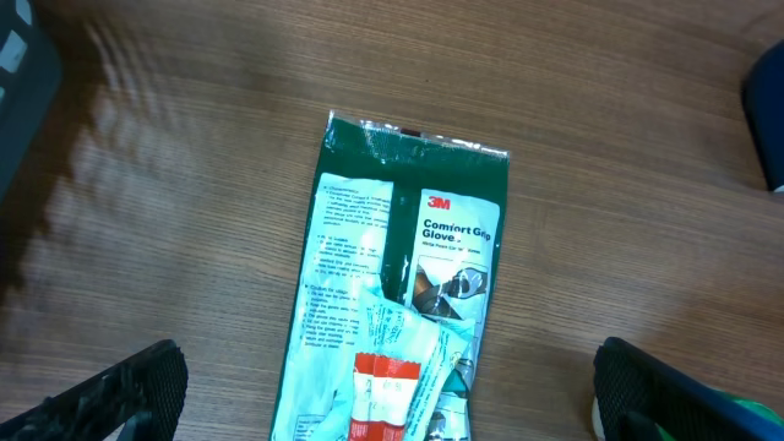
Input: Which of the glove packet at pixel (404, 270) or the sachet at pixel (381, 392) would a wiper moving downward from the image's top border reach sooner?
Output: the glove packet
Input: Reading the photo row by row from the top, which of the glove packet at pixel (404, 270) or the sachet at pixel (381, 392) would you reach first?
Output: the glove packet
